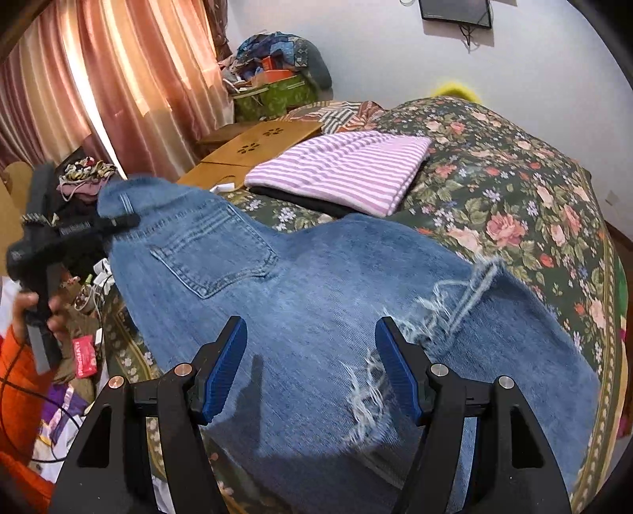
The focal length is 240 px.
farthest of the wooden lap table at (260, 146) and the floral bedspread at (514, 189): wooden lap table
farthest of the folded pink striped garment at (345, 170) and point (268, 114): point (268, 114)
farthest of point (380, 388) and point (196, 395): point (380, 388)
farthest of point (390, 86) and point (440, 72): point (390, 86)
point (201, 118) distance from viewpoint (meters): 1.36
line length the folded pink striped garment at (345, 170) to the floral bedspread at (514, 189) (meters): 0.28
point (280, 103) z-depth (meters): 1.34
